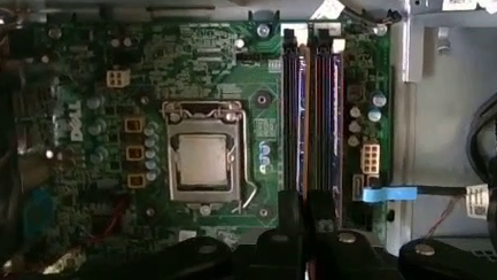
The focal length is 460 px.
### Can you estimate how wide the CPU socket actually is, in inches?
Roughly 1.9 in.

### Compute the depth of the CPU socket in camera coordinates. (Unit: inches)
Roughly 11.3 in.

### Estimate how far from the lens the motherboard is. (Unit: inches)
Roughly 11.4 in.

